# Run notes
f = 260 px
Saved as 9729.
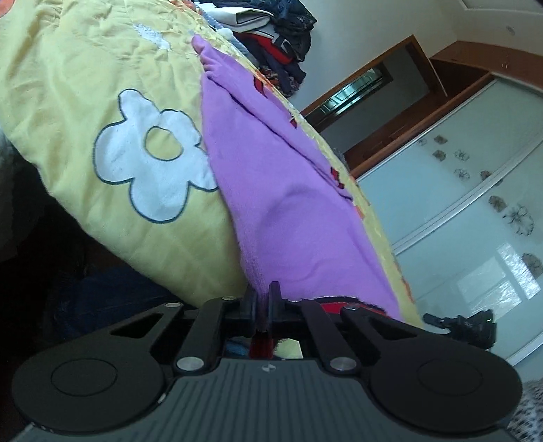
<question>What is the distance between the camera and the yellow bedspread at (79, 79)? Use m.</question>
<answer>Around 0.125 metres</answer>
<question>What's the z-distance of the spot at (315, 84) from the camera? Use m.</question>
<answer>Around 2.458 metres</answer>
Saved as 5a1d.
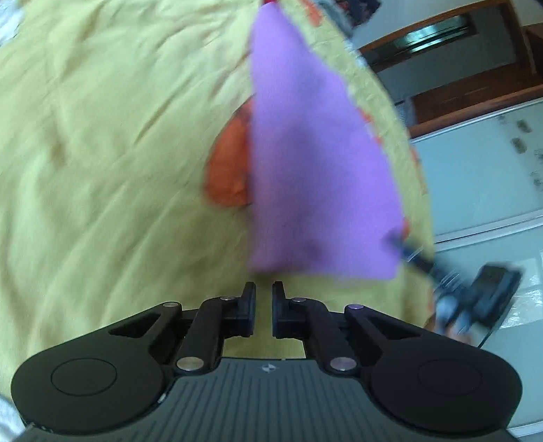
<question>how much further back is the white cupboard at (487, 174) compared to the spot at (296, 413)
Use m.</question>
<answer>Around 0.888 metres</answer>
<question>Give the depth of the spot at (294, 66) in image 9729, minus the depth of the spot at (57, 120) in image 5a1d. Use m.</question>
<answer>1.984 metres</answer>
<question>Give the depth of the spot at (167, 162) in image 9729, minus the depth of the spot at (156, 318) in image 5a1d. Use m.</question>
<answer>0.083 metres</answer>
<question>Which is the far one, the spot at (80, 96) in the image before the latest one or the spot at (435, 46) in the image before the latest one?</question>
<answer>The spot at (435, 46) in the image before the latest one</answer>
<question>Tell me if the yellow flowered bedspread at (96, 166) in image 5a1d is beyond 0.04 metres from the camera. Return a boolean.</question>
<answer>True</answer>
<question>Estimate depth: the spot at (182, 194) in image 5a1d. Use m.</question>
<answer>Around 0.143 metres</answer>
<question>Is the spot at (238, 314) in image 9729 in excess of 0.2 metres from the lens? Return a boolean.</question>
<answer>False</answer>
